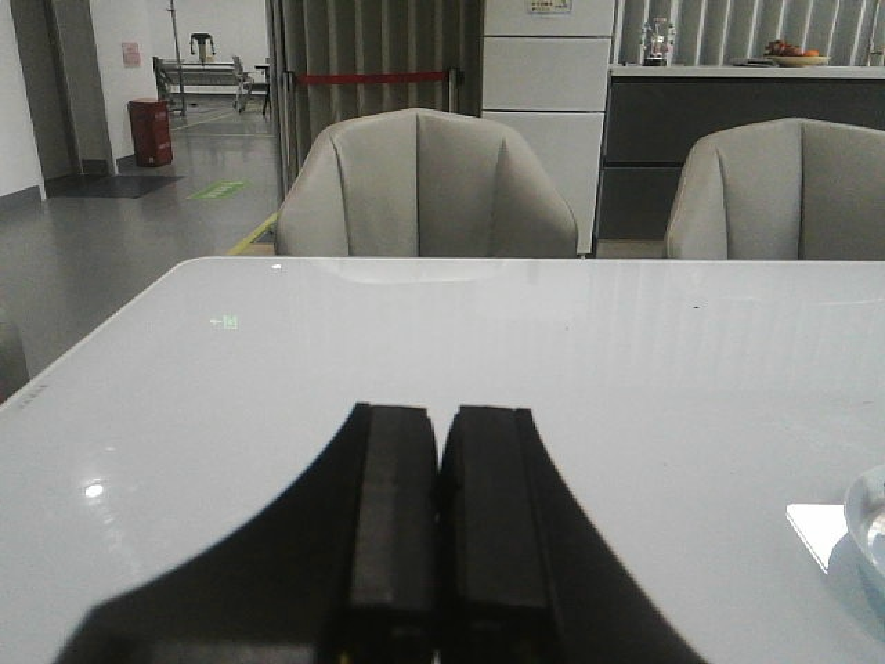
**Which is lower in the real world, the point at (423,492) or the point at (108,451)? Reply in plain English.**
It's the point at (108,451).

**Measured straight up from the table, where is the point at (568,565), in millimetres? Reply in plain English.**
Its height is 210 mm.

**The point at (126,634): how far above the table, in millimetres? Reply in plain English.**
It's 217 mm up.

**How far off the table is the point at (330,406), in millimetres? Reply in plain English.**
It's 0 mm up.

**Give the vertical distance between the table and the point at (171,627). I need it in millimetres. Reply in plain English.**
Its height is 217 mm.

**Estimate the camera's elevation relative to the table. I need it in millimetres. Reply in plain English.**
It's 265 mm up.

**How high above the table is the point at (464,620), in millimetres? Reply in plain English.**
It's 209 mm up.

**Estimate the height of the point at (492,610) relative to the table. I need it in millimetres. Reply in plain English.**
It's 210 mm up.

